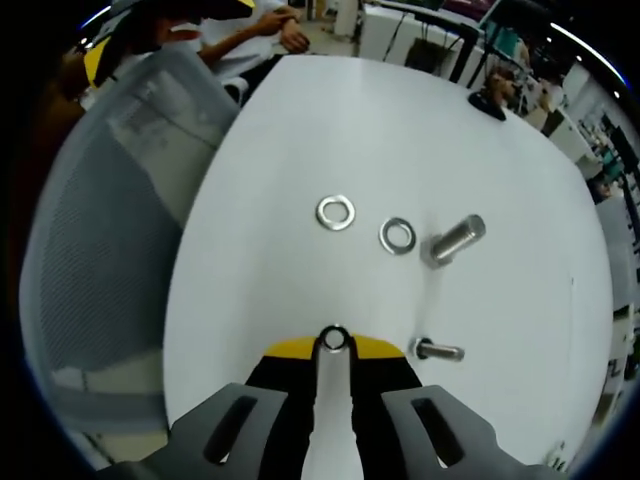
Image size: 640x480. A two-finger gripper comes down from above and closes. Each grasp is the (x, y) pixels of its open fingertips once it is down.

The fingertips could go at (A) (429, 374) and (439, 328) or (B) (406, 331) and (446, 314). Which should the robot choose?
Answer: A

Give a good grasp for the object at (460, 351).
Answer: [[416, 328], [452, 370]]

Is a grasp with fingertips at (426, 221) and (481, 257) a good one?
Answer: Yes

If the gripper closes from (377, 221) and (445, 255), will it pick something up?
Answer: No

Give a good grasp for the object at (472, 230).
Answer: [[452, 213], [456, 272]]

